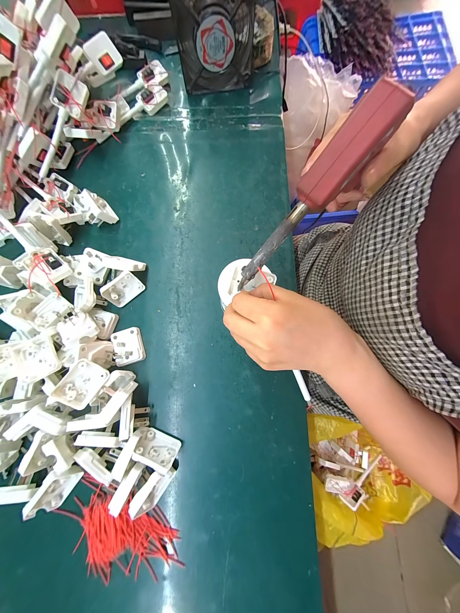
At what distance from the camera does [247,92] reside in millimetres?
379

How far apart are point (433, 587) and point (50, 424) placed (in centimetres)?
145.7

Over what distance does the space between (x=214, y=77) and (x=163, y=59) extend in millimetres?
110

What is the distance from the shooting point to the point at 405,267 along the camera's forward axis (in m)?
0.154

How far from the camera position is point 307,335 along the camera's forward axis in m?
0.163

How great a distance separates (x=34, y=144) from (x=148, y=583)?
59.8cm

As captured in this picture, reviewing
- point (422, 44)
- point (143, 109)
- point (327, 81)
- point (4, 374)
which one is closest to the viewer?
point (4, 374)

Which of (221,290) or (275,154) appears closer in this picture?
(221,290)

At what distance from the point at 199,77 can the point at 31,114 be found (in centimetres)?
27.4

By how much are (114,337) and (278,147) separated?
16.15 inches

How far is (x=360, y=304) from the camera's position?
0.195 meters

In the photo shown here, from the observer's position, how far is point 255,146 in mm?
357

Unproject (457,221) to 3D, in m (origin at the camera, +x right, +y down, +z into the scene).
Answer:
(0.157, -0.059, 0.141)

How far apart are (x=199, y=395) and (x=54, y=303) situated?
9.27 inches

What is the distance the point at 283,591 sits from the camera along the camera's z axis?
0.227 m

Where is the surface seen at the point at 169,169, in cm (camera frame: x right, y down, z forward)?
(-10.4, -23.3, 34.8)

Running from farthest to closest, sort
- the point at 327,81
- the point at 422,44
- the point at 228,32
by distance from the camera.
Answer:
the point at 422,44 → the point at 327,81 → the point at 228,32

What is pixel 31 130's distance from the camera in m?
0.286

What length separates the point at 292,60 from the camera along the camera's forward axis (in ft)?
1.709

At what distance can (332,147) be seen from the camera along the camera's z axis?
0.149 metres

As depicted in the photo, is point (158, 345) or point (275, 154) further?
point (275, 154)

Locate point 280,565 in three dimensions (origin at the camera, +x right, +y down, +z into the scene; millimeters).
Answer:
(58, 298, 234)

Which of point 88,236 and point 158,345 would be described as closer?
point 158,345
